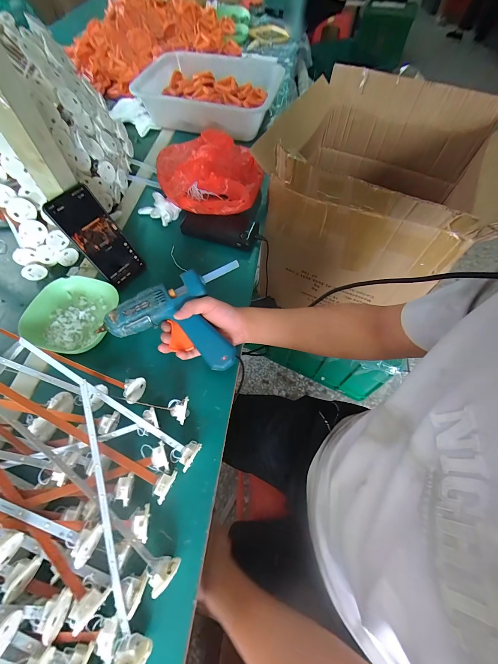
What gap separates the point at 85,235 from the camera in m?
0.450

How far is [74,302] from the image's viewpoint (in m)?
0.493

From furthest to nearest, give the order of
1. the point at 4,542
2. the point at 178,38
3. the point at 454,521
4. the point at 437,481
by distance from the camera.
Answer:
1. the point at 178,38
2. the point at 4,542
3. the point at 437,481
4. the point at 454,521

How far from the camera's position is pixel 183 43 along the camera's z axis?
99.5 centimetres

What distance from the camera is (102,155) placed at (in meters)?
0.560

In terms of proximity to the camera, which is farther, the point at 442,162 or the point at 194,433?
the point at 442,162

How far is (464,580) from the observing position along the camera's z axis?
0.175 metres

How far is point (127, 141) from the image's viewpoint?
2.197ft

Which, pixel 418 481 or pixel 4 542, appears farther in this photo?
pixel 4 542

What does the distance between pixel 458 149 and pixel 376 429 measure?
2.812ft

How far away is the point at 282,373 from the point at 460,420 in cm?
100.3

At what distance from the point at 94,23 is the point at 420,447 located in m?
1.699

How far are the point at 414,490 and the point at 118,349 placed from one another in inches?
17.05

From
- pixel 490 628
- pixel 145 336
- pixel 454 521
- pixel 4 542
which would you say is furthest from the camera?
pixel 145 336

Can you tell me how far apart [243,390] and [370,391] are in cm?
52.3

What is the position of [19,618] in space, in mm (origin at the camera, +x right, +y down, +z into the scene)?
(-216, 269, 251)

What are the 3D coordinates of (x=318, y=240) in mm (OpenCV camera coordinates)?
(162, -215, 627)

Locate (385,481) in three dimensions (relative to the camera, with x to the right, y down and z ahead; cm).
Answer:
(14.6, 15.9, 28.6)

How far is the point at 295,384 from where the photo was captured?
119.2cm

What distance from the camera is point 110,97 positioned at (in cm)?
93.7

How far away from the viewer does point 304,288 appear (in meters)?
0.792

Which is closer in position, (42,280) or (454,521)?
(454,521)

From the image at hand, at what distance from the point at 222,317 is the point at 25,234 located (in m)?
0.389
